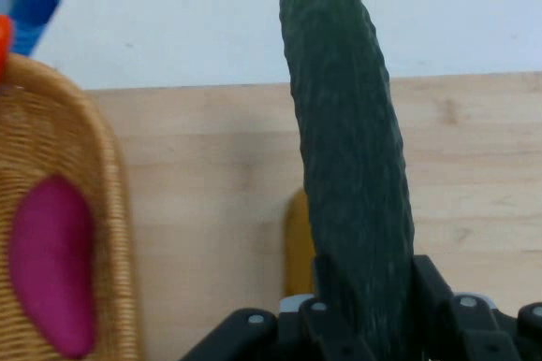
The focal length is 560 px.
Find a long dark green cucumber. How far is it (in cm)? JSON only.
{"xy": [350, 147], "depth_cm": 18.2}
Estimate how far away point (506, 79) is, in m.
0.415
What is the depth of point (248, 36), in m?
0.459
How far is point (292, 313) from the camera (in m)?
0.158
